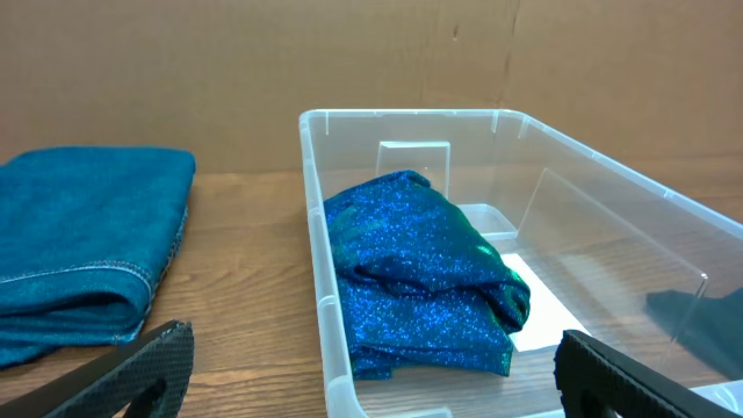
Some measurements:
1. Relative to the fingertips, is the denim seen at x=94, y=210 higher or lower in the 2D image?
In the 2D image, the denim seen at x=94, y=210 appears higher than the fingertips.
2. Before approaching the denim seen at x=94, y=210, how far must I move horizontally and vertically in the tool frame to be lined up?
It's 27.5 cm left and 9.0 cm down in the gripper's frame.
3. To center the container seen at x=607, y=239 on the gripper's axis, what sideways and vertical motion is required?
It's 21.7 cm right and 10.5 cm down.
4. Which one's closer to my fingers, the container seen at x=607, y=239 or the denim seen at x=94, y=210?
The container sits closer.
